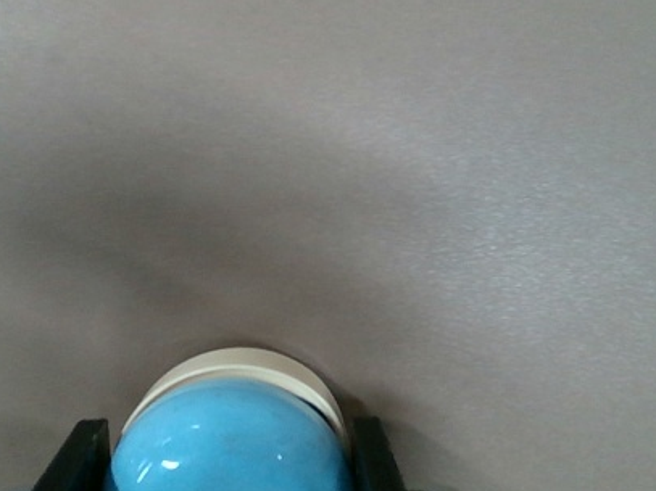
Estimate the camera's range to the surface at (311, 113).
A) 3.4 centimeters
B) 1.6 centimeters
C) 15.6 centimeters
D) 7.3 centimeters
C
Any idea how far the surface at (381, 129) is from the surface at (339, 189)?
1.8 centimeters.
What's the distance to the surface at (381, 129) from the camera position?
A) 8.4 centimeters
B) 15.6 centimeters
B
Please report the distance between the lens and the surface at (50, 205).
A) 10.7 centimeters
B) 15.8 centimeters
B
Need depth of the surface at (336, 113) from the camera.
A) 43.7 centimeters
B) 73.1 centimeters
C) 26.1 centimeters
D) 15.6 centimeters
D
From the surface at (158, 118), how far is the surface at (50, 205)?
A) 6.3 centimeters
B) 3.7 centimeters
B
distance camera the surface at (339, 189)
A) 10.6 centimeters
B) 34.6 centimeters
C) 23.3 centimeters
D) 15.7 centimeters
D
